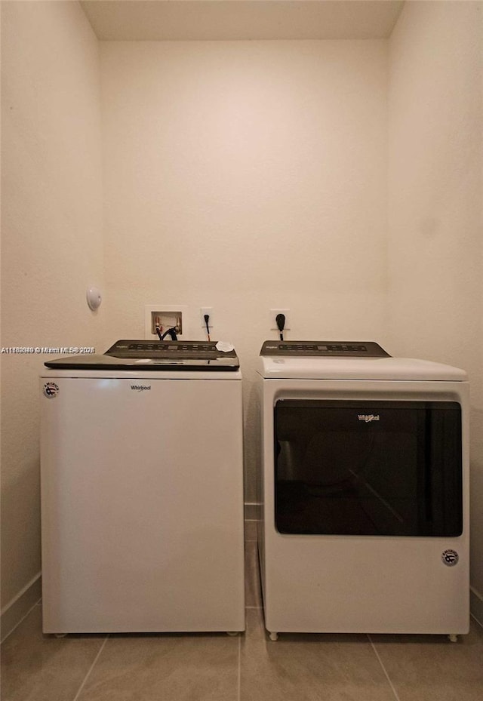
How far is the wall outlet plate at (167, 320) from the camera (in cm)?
162.9
